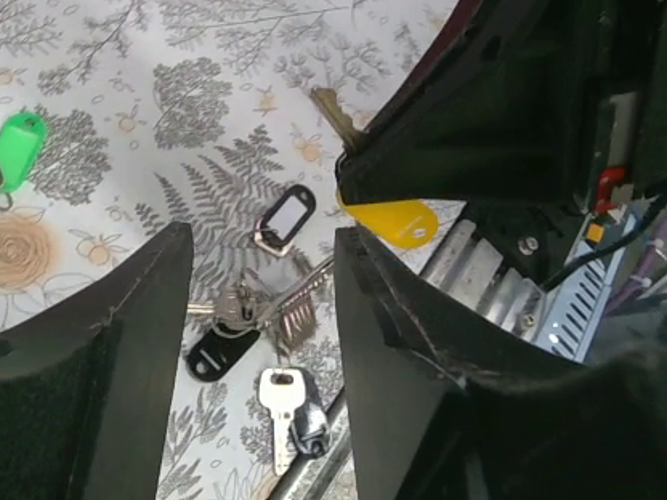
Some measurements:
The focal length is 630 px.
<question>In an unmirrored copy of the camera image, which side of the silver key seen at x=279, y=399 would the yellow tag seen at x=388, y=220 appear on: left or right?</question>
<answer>right</answer>
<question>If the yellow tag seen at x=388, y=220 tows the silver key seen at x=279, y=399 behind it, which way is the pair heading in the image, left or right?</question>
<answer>right</answer>
